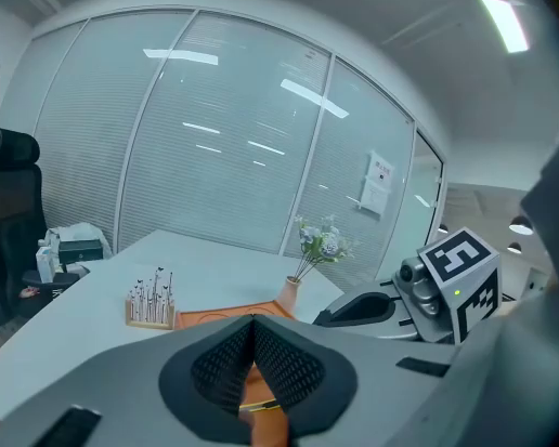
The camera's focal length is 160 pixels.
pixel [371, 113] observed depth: 118 centimeters.
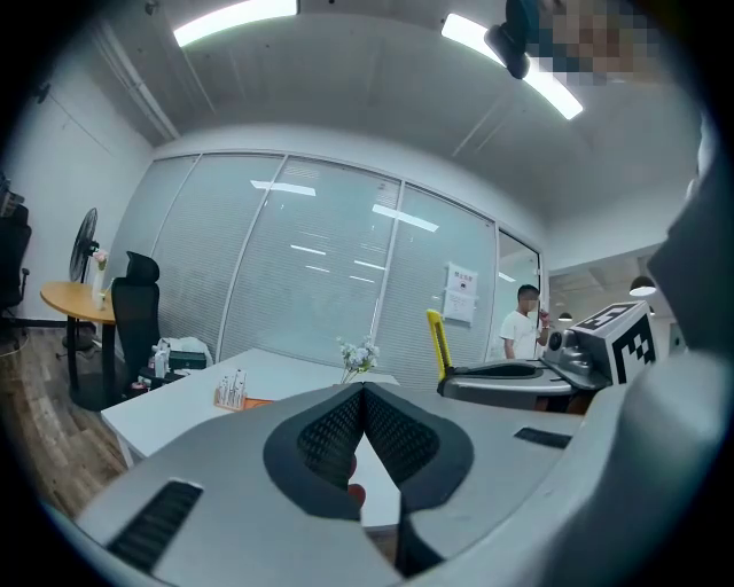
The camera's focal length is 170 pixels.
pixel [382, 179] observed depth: 139 centimeters.
